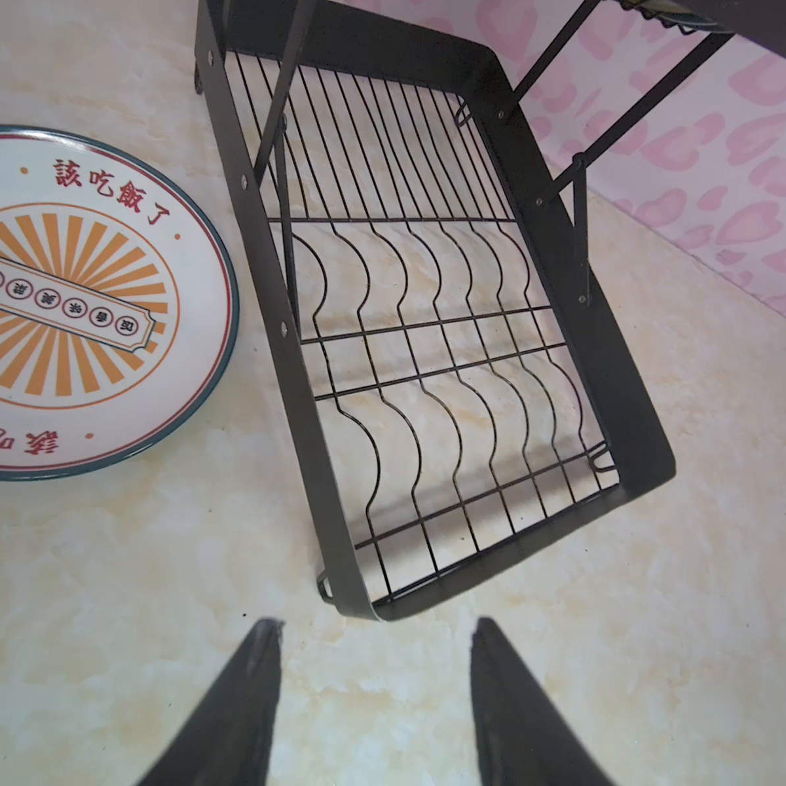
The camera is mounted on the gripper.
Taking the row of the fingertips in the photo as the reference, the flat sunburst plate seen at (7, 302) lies above it.
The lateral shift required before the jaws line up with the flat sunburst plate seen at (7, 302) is 205 millimetres left.
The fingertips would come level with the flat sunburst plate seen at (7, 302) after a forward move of 178 millimetres.
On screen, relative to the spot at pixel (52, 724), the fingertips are higher.
